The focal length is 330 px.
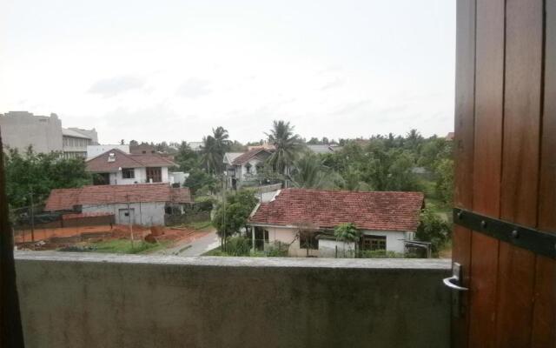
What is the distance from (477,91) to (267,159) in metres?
8.80

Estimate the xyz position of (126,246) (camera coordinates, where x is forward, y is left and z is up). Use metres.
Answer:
(11.05, 5.15, -2.46)

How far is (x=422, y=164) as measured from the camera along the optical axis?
19.0ft

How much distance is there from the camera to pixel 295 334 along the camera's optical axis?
130 centimetres

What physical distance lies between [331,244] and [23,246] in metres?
4.28

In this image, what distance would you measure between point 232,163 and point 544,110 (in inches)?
402

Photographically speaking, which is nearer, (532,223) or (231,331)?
(532,223)

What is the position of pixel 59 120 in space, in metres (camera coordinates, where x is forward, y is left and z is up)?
(18.08, 12.13, 2.97)

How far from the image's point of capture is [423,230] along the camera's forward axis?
481cm

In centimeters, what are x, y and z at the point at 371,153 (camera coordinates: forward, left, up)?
(768, -220, 48)

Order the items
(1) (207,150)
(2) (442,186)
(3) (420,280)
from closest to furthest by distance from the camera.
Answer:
(3) (420,280) → (2) (442,186) → (1) (207,150)

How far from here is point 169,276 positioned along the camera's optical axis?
134 cm

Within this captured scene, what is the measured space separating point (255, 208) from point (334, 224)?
11.7 ft

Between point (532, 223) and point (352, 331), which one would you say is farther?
point (352, 331)

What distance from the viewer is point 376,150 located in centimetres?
752

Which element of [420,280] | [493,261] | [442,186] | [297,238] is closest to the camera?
[493,261]

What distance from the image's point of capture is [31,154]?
13.8 metres

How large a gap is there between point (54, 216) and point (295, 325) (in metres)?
11.8

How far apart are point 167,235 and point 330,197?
30.8 feet

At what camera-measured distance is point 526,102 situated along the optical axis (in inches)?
27.9

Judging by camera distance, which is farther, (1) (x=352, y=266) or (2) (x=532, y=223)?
(1) (x=352, y=266)

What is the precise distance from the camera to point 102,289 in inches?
54.5

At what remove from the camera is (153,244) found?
1212 cm
